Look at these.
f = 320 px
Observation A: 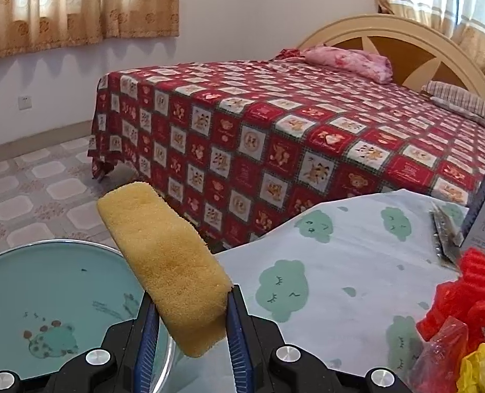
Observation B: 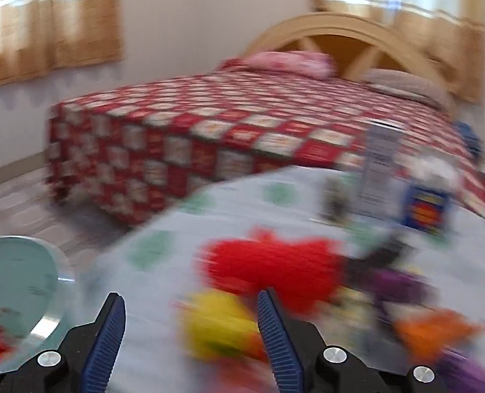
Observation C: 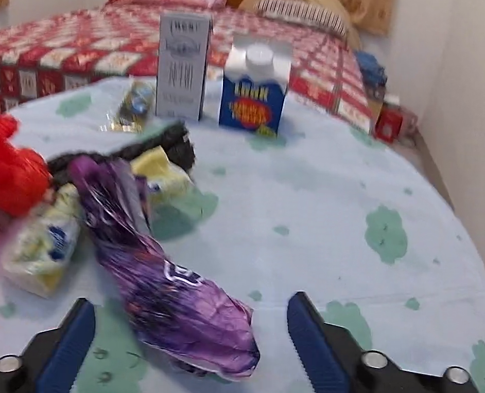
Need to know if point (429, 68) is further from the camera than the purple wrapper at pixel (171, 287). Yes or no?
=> yes
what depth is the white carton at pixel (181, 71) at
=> 13.5 inches
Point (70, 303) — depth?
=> 6.4 inches
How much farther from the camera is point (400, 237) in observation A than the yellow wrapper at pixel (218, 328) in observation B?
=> 6.2 inches
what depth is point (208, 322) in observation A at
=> 4.2 inches
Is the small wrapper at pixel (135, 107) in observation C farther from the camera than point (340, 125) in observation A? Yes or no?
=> no
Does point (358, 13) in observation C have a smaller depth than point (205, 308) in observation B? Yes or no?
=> no
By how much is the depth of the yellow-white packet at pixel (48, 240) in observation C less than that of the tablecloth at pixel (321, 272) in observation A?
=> 4.7 inches
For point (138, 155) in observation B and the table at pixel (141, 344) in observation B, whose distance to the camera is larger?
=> point (138, 155) in observation B
